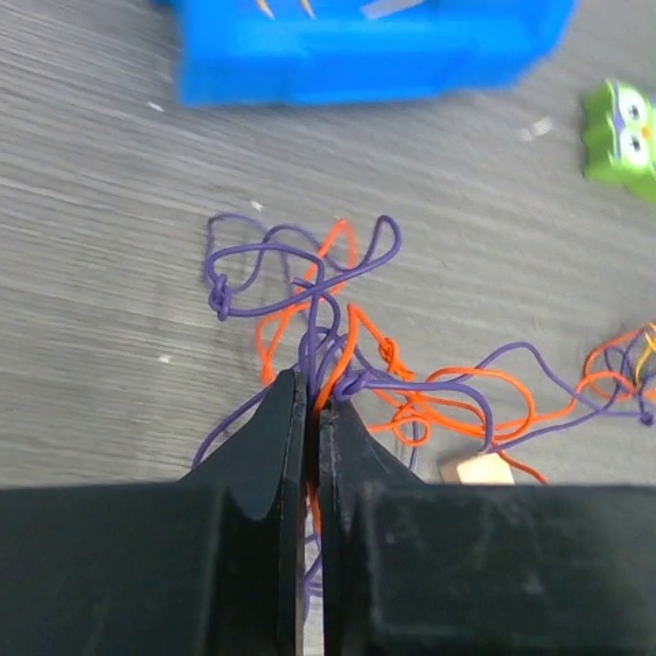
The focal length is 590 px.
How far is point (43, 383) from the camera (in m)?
0.20
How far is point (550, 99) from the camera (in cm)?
31.2
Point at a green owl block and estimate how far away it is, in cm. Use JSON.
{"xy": [643, 140], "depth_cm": 30.3}
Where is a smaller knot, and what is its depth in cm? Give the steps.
Position in the image: (219, 290)
Edge pixels: (217, 317), (222, 274)
Size in pixels = sqrt((222 - 217)**2 + (317 - 274)**2) = 43 px
Physical size ~ 1.7 cm
Distance = focal length * physical size / size in pixels = 590 * 1.7 / 43 = 23.3 cm
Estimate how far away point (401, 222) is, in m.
0.27
